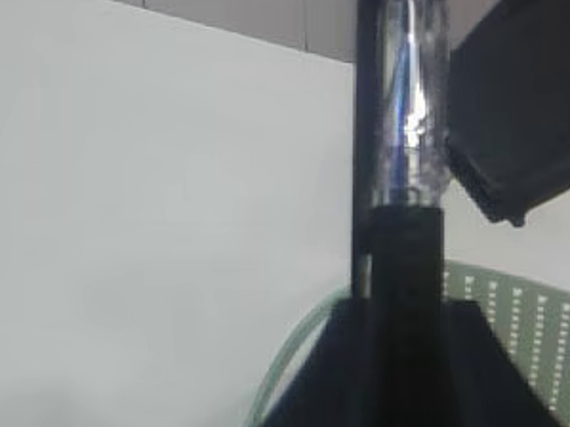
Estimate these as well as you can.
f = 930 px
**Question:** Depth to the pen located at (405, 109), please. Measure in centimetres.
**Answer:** 12.0 centimetres.

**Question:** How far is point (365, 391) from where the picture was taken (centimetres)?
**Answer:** 9.4 centimetres.

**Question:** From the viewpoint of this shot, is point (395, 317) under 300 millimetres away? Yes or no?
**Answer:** Yes.

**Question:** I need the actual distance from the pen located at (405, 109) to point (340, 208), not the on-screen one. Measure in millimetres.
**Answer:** 488 millimetres.

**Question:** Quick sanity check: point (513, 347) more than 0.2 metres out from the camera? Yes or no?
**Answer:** Yes.

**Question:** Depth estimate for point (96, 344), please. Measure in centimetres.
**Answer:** 53.3 centimetres.

